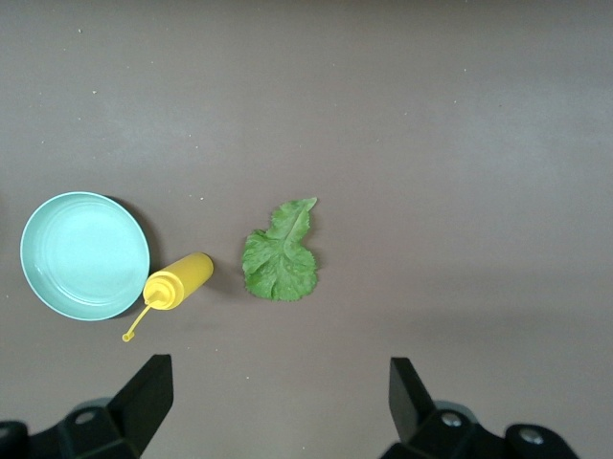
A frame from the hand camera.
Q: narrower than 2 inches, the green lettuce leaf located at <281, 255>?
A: No.
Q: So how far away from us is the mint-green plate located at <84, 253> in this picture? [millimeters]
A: Maybe 574 millimeters.
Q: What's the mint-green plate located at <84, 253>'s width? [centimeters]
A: Close to 20.0 centimeters.
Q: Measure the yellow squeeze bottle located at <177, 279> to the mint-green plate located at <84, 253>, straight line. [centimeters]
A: Approximately 23.8 centimeters.
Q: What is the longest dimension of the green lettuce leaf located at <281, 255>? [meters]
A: 0.144 meters or so.
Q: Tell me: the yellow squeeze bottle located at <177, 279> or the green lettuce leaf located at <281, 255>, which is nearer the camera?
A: It's the yellow squeeze bottle.
